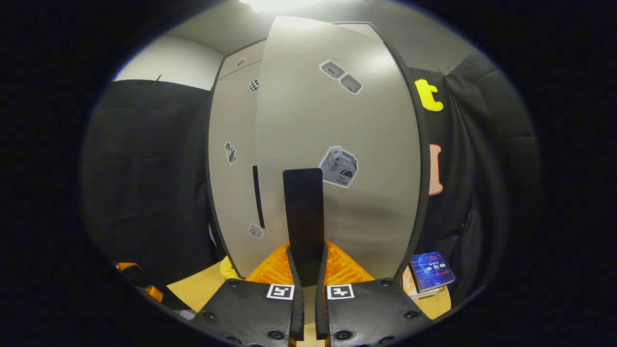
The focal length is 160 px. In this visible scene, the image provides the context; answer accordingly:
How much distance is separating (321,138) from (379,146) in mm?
84

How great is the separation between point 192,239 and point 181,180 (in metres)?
0.551

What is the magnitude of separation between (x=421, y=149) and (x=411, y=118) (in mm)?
59

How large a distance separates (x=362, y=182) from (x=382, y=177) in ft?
0.106

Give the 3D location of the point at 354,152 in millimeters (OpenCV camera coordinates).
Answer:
(59, -37, 201)

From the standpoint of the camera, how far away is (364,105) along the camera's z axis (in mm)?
195

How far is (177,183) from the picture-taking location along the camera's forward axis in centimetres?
89.8

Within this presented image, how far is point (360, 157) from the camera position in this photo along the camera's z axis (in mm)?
201

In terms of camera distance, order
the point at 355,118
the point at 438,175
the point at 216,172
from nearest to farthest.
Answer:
the point at 355,118, the point at 216,172, the point at 438,175

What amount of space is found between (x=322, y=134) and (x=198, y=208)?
120.0 centimetres

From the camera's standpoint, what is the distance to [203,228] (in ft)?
3.083

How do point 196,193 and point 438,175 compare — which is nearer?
point 438,175

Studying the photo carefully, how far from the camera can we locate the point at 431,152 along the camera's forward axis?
0.656 metres

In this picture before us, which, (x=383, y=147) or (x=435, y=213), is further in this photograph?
(x=435, y=213)

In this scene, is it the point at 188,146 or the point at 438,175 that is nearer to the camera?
the point at 438,175

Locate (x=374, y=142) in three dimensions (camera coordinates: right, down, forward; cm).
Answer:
(9.0, -5.5, 19.9)

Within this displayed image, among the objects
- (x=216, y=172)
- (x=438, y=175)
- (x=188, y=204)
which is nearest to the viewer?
(x=216, y=172)

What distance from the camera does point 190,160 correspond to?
0.946 metres

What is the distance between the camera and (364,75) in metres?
0.190

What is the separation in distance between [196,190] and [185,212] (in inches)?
9.67

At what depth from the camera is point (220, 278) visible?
0.466 metres

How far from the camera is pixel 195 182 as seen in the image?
0.954m

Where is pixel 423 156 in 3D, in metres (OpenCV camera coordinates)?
(0.185, -0.038, 0.202)
